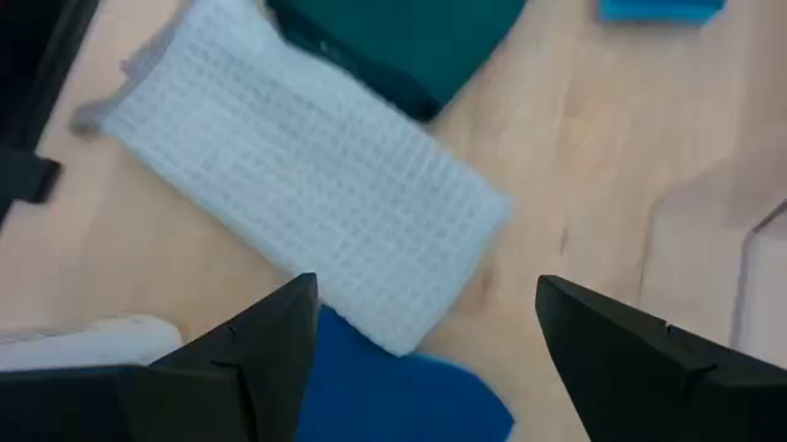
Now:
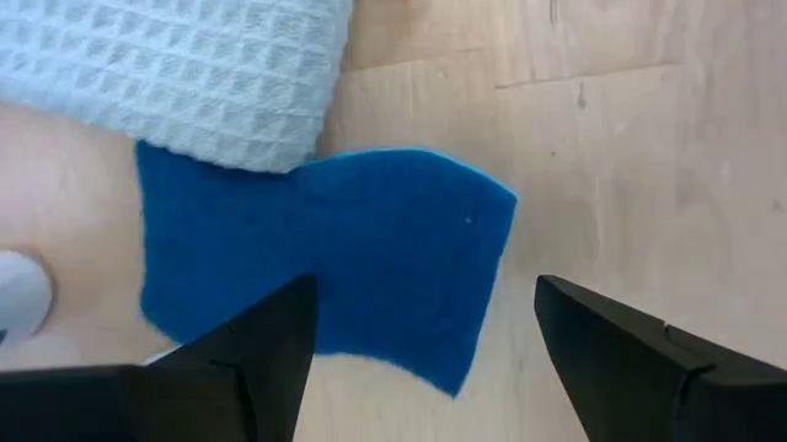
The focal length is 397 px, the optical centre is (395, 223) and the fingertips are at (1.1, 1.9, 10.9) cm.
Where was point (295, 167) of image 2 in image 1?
[405, 354]
